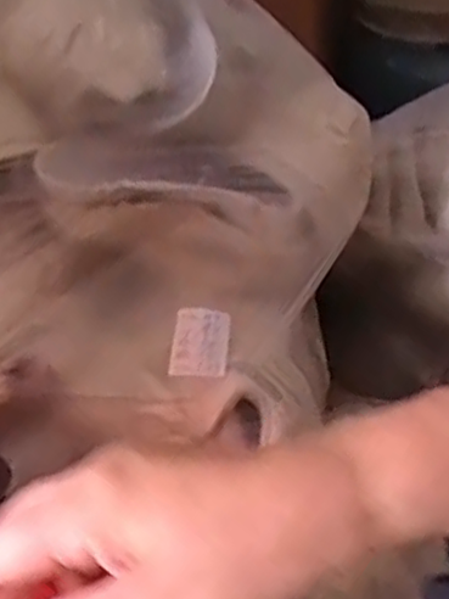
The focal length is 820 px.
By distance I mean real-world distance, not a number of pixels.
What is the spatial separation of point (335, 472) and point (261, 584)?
42mm

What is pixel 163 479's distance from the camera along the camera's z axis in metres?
0.255

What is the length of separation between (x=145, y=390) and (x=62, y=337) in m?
0.078

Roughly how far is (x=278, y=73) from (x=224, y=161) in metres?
0.088

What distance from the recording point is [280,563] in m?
0.245

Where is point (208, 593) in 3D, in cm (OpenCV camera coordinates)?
(-0.5, 9.2, 24.8)

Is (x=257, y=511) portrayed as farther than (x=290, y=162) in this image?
No

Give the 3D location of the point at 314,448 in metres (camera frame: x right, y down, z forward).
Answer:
(0.030, 0.049, 0.265)

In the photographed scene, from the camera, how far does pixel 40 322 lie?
0.599 meters

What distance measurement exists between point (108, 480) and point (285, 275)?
16.07 inches

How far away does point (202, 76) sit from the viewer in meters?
0.608

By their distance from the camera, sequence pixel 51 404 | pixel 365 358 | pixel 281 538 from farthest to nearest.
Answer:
pixel 365 358
pixel 51 404
pixel 281 538

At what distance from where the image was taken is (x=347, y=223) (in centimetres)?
67.4

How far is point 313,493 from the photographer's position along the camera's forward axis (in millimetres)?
247

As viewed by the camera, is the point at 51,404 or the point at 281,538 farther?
the point at 51,404

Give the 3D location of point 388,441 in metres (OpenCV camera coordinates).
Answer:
(0.054, 0.047, 0.261)

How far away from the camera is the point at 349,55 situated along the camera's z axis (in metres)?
1.113

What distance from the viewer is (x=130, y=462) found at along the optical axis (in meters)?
0.265

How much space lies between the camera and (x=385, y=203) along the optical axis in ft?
2.584

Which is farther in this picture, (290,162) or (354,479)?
(290,162)

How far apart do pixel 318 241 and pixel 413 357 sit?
0.925ft

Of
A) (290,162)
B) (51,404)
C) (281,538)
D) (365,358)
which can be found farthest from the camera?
(365,358)

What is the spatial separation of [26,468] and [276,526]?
16.72 inches
